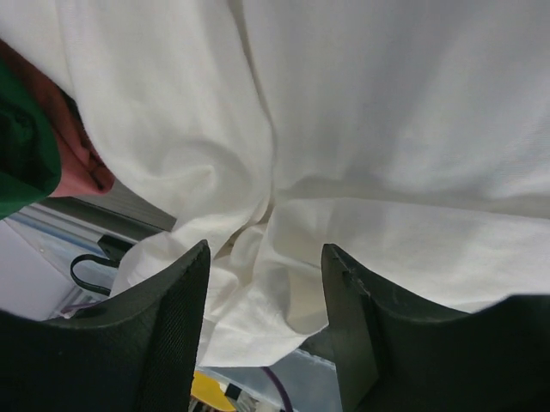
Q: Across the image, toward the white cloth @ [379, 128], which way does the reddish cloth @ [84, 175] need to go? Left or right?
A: Right
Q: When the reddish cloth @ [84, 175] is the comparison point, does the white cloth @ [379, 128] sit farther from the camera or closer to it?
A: Closer
